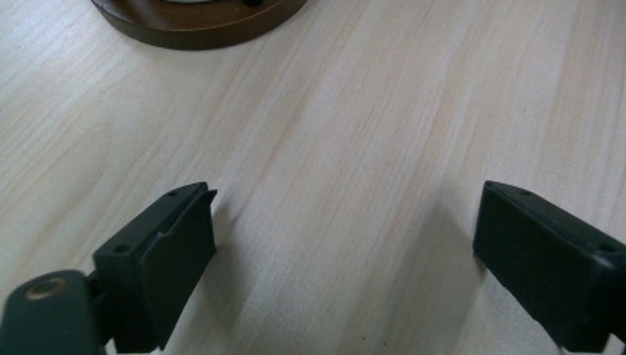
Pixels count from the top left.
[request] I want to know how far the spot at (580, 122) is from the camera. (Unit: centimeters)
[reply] 11.8 centimeters
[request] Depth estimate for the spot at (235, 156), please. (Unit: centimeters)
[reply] 11.4 centimeters
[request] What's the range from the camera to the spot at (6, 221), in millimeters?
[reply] 105 millimeters
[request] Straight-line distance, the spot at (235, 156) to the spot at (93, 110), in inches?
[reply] 2.3 inches
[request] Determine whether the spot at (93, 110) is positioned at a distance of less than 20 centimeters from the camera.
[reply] Yes
